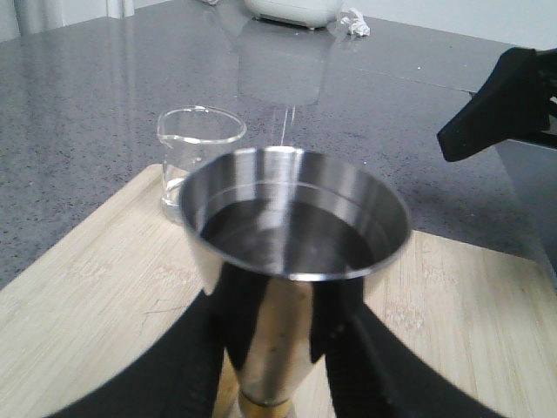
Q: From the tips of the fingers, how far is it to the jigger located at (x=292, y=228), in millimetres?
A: About 23 millimetres.
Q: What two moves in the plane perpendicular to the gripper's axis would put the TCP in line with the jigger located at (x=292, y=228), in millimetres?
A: Right 4 millimetres / up 22 millimetres.
